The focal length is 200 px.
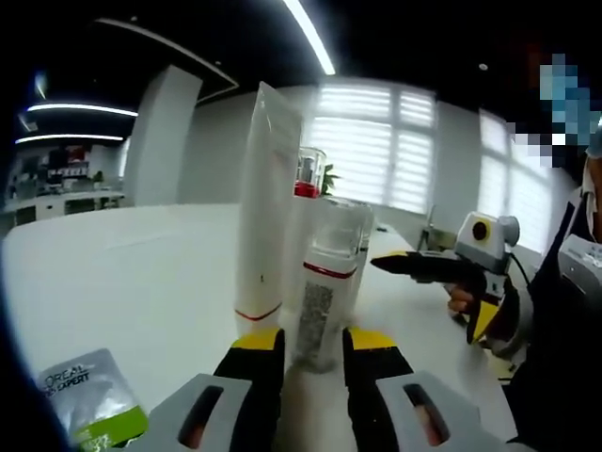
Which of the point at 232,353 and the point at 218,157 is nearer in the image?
the point at 232,353

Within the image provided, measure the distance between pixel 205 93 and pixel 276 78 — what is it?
55.59 inches

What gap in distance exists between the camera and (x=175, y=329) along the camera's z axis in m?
0.138

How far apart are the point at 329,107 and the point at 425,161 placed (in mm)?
1477

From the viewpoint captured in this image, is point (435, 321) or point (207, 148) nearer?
point (435, 321)

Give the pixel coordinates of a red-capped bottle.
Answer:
[308,174]

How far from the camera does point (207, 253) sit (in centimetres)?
34.0

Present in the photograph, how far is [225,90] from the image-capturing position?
255.6cm

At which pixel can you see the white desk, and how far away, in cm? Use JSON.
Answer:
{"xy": [140, 273], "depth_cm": 20.4}

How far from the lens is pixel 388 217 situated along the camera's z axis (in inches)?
92.59

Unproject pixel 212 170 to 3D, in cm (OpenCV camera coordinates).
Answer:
(-165.7, -114.5, 295.5)

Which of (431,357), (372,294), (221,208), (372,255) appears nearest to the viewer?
(431,357)

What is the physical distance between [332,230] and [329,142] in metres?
2.638

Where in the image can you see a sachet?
(89,401)

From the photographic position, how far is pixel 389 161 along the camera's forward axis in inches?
88.41

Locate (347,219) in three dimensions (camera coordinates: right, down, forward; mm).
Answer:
(22, -11, 114)

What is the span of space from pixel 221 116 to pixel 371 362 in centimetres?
385.3

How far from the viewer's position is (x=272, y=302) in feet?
0.480

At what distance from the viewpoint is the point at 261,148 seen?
0.109 m

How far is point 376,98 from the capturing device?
2133 millimetres

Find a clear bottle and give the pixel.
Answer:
(324, 291)

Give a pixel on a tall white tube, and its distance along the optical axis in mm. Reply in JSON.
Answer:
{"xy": [267, 217], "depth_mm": 127}
